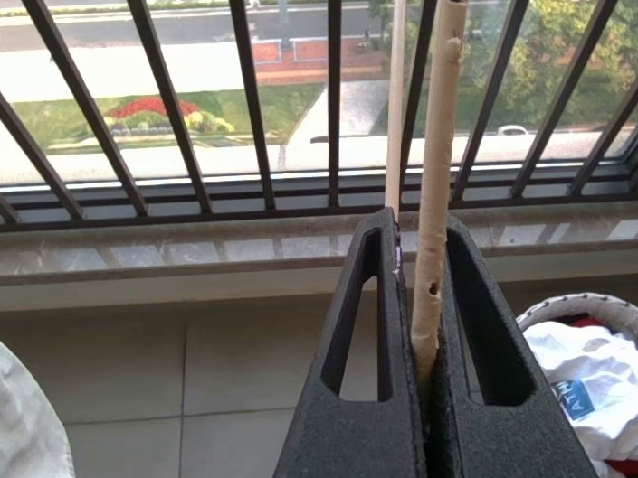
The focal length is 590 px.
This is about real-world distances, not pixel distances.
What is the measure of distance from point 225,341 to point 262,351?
0.090 meters

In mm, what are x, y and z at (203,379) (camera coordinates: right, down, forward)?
(-262, 320, 1348)

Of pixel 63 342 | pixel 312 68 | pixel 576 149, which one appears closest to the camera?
pixel 312 68

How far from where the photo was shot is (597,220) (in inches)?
48.22

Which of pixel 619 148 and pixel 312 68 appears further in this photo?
pixel 619 148

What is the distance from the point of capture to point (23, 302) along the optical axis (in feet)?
4.318

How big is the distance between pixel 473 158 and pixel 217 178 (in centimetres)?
49.7

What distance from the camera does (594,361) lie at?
0.931 meters

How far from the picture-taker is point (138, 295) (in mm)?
1334

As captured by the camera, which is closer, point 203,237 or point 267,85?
point 267,85

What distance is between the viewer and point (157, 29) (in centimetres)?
82.5

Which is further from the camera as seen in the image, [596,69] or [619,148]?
[619,148]

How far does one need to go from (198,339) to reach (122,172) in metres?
0.487

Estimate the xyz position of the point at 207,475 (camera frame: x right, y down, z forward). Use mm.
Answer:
(-237, 509, 1260)

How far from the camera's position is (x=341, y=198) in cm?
118.8

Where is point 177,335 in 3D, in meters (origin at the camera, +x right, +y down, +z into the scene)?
(-0.327, 0.227, 1.390)

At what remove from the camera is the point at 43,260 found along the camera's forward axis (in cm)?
118.9

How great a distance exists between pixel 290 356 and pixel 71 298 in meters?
0.503

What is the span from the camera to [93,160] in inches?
43.03

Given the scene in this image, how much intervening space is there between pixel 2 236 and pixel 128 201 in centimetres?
26.7

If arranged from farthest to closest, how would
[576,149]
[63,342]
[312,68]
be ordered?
[63,342] > [576,149] > [312,68]

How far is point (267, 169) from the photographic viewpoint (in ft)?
3.511

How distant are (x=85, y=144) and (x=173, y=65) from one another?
0.855 feet
